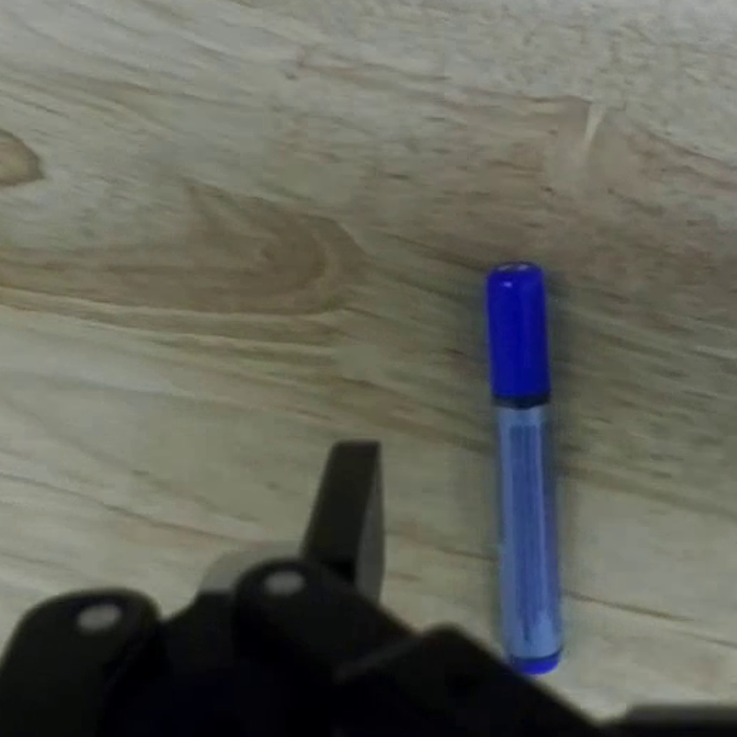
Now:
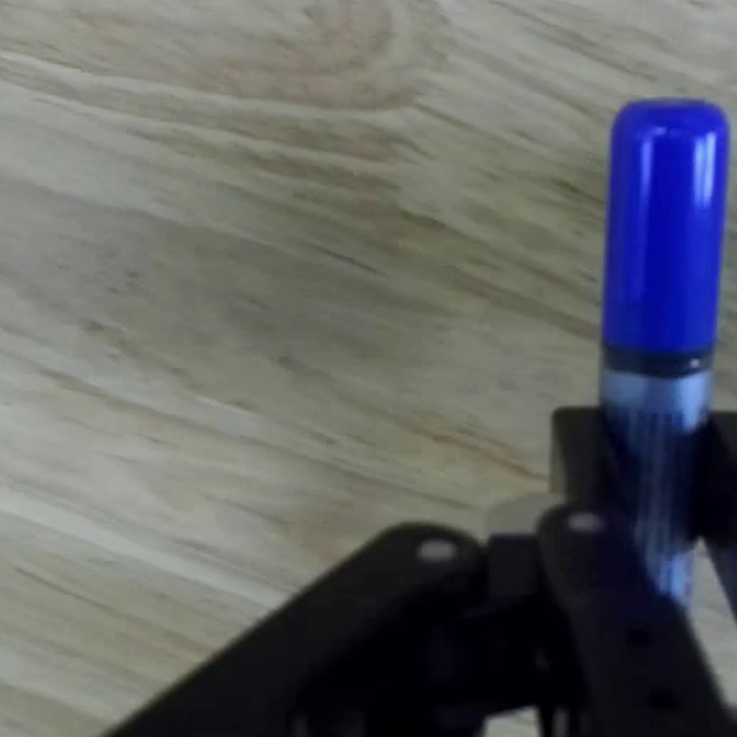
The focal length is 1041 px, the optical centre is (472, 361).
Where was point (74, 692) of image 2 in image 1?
hidden
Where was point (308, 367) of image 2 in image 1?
[290, 488]
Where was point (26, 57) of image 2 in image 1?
[78, 299]
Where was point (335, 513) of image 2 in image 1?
hidden
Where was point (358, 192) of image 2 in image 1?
[312, 368]
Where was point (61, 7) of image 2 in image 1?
[99, 265]
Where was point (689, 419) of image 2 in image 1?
moved
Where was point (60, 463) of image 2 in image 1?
[122, 569]
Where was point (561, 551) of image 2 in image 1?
on the gripper
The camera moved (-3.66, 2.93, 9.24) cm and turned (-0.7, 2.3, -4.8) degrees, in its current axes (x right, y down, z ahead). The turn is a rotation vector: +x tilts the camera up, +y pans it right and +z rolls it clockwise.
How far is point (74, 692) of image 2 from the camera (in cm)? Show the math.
Same point in image 1: hidden, so can't triangulate
Depth by eye ≈ 25.9 cm
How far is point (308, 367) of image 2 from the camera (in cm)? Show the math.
Same point in image 1: (290, 488)
Lens distortion: small
With the camera's turn undone = (290, 488) rotated by (0.7, -2.3, 4.8) degrees = (237, 459)
Disparity in y = 459 - 367 = 92 px
Pixels from centre = 459 - 361 = 98 px
Depth = (focal length × move down - pixels from centre × move ahead) / disparity = (1041 × 2.93 - 98 × 9.24) / 92 = (3050.13 - 905.52) / 92 = 2144.61 / 92 = 23.3 cm
